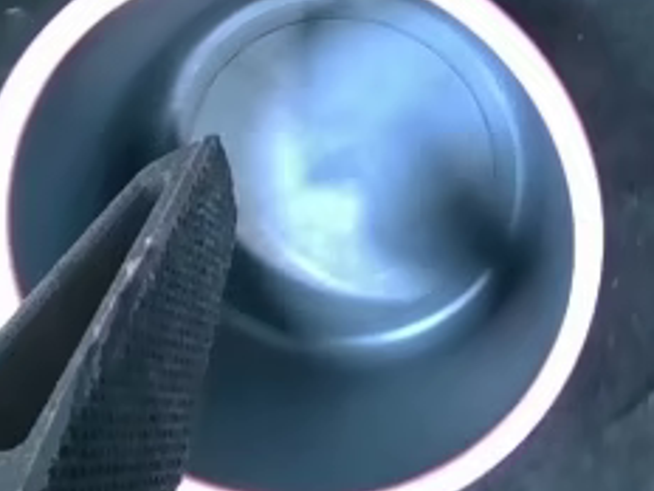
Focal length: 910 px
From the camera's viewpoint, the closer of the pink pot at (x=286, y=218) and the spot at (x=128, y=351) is the spot at (x=128, y=351).
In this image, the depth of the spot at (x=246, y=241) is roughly 18.9 centimetres.
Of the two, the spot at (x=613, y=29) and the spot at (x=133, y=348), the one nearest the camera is the spot at (x=133, y=348).
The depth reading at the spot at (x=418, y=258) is 18.5 centimetres.
